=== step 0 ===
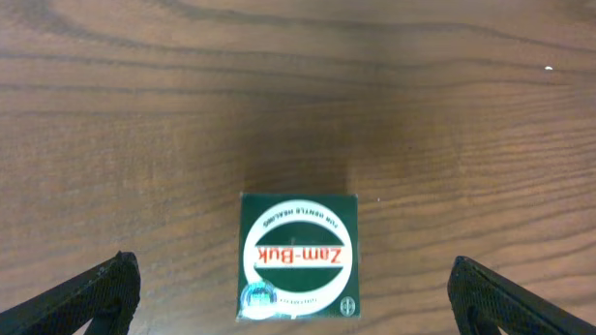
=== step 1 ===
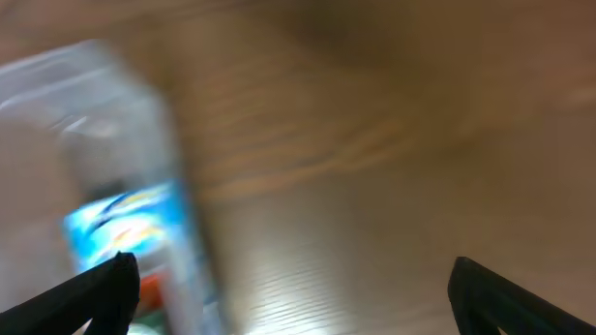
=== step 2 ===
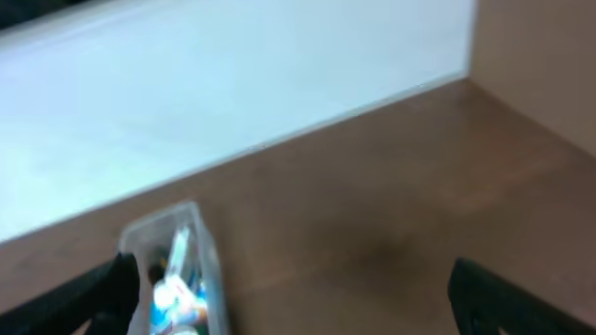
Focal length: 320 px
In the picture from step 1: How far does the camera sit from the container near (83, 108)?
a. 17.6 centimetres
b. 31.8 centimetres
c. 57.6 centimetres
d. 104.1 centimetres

b

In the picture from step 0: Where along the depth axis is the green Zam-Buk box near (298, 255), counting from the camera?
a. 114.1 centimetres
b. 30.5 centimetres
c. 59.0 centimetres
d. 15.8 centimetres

d

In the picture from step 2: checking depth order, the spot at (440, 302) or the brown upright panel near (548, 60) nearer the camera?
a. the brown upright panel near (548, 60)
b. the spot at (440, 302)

b

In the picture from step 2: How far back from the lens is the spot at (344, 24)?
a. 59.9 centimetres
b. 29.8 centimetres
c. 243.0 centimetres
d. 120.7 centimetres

a

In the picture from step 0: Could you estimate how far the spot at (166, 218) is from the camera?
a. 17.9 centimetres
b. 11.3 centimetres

a

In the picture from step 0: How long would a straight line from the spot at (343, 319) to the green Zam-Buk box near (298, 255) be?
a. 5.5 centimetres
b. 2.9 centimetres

a

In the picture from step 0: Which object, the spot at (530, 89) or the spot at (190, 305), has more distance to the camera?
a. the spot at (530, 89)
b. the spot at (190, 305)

a

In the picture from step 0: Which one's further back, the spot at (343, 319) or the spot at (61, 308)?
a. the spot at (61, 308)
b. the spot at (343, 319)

b

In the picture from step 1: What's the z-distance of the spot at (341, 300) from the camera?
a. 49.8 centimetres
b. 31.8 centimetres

b

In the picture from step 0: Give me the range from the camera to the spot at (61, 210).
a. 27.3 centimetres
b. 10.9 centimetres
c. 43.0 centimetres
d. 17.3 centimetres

d

